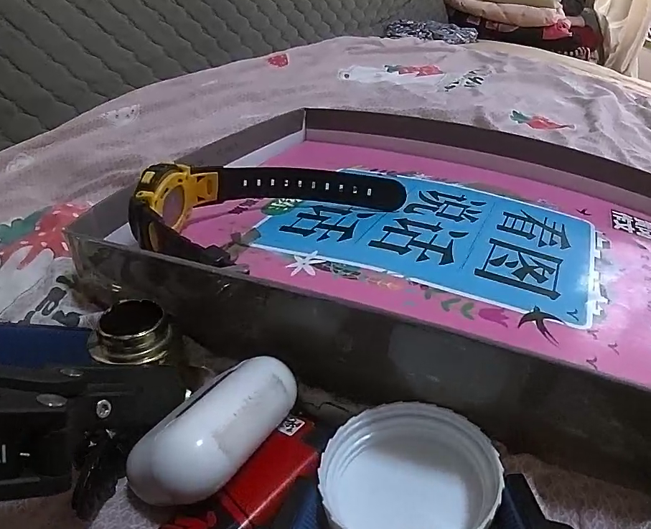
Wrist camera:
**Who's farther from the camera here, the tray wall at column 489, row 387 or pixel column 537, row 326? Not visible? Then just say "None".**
pixel column 537, row 326

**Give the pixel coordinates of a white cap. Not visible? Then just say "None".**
column 410, row 488

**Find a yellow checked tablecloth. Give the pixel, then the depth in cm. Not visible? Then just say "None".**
None

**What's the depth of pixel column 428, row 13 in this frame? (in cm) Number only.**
151.2

